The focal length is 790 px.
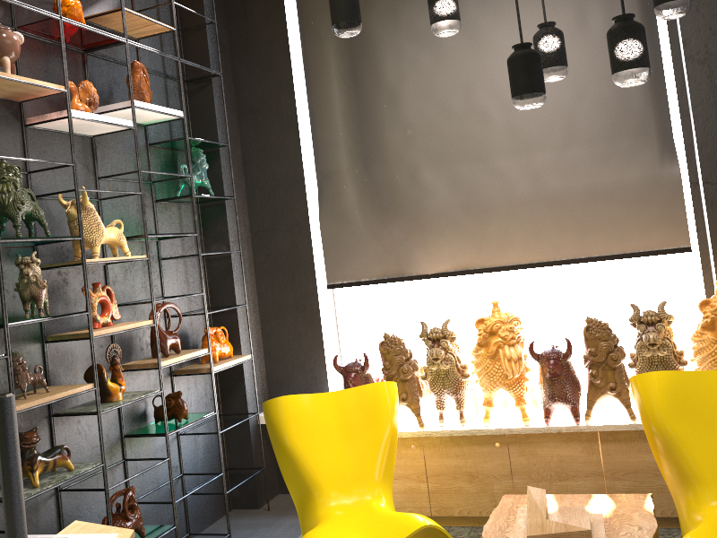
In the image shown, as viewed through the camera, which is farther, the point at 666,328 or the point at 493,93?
the point at 493,93

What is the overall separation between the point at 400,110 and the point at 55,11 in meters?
2.08

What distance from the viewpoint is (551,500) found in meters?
3.66

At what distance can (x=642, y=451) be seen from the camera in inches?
156

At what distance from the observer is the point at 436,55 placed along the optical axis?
480cm

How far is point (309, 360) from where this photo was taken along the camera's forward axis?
5.20m

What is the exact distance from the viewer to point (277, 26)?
5.14 metres

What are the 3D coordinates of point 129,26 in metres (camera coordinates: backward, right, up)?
(-4.32, -1.28, 1.35)

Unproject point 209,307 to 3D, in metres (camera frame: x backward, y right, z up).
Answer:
(-5.05, -0.95, -0.24)

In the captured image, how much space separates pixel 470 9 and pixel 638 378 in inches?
98.5

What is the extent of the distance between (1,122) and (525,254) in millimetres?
2913

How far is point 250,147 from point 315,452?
7.65 ft

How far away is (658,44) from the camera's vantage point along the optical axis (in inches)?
174

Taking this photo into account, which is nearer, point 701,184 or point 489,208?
point 701,184

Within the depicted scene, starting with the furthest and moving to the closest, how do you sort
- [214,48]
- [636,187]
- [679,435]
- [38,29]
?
[214,48]
[636,187]
[38,29]
[679,435]

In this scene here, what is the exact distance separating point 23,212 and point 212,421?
6.92 ft

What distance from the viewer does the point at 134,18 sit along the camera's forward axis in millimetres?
4192

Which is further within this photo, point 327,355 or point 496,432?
point 327,355

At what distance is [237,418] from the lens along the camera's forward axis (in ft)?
16.6

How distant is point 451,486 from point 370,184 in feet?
6.12

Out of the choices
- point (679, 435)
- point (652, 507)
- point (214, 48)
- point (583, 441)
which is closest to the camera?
point (679, 435)

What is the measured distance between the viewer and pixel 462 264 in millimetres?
4838

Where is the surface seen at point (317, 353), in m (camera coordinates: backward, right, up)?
(-5.18, -0.26, -0.54)
